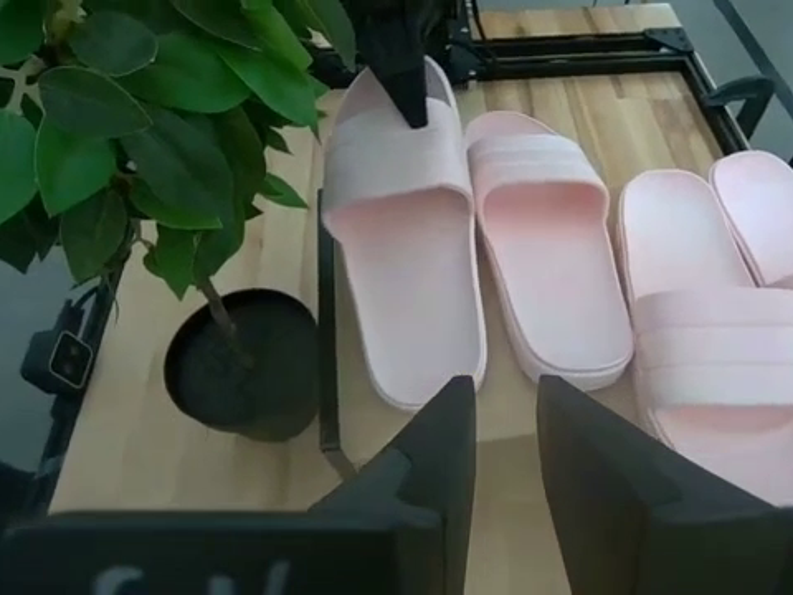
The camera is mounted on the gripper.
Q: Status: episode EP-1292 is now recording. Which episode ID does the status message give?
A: EP-1292
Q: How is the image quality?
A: Somewhat soft and slightly blurry
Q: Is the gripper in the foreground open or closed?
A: The gripper is open.
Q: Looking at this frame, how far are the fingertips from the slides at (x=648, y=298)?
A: about 9.8 inches
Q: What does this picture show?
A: A robot's wrist view of a wooden tabletop with pale pink slide sandals and a leafy green plant in a black pot, with dark gripper fingers in the foreground.
